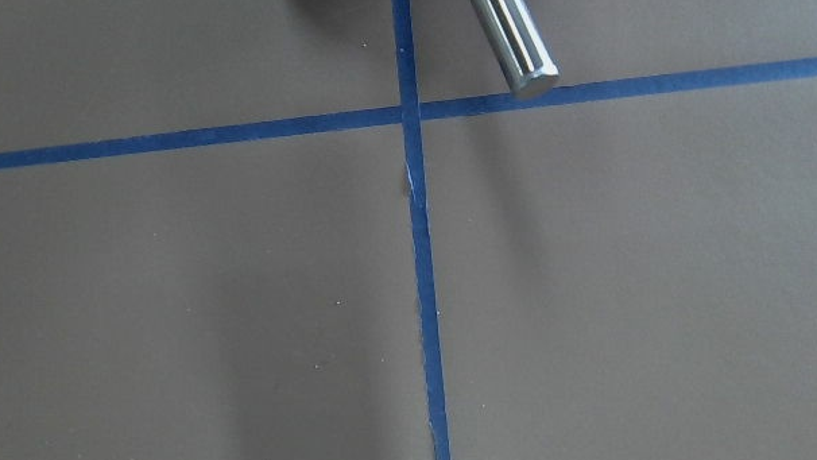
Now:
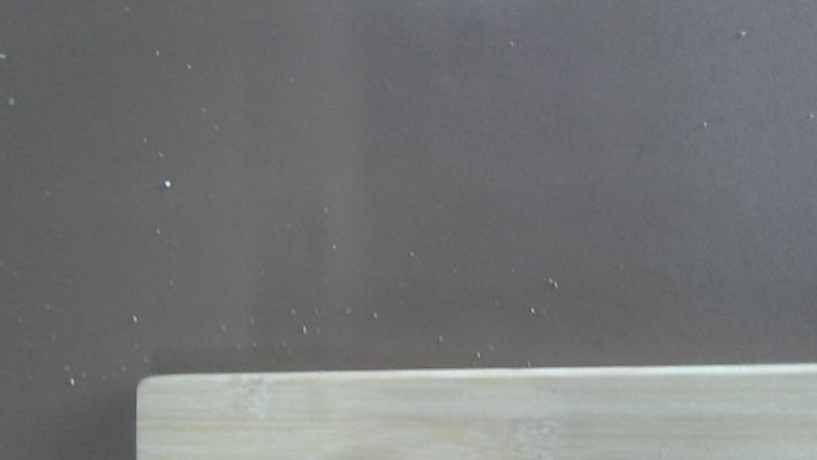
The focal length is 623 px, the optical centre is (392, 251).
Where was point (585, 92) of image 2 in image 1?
[238, 344]
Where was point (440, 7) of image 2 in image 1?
[137, 283]
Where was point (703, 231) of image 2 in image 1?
[318, 439]
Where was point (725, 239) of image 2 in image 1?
[332, 444]
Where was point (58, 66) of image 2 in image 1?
out of view
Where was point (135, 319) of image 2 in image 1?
out of view
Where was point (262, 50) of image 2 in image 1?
[17, 315]
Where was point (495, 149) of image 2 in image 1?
[181, 385]
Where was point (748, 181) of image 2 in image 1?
[345, 405]
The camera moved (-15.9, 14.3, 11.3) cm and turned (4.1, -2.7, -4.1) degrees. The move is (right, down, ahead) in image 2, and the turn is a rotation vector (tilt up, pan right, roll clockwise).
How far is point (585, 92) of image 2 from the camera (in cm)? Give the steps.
Same point in image 1: (238, 344)
Lens distortion: small
Without the rotation = (238, 344) rotated by (-4.1, 2.7, 4.1) degrees = (259, 379)
Disparity in x = 259 − 585 = -326 px
Pixels from centre = 259 − 392 = -133 px
Depth = (focal length × move right − pixels from centre × move ahead) / disparity = (623 × (-15.9) − (-133) × 11.3) / (-326) = (-9905.7 − (-1502.9)) / (-326) = -8402.8 / (-326) = 25.8 cm
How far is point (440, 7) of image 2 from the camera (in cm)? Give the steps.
Same point in image 1: (137, 283)
Lens distortion: small
Without the rotation = (137, 283) rotated by (-4.1, 2.7, 4.1) degrees = (166, 310)
Disparity in y = 310 − 7 = 303 px
Pixels from centre = 310 − 251 = 59 px
Depth = (focal length × move down − pixels from centre × move ahead) / disparity = (623 × 14.3 − 59 × 11.3) / 303 = (8908.9 − 666.7) / 303 = 8242.2 / 303 = 27.2 cm
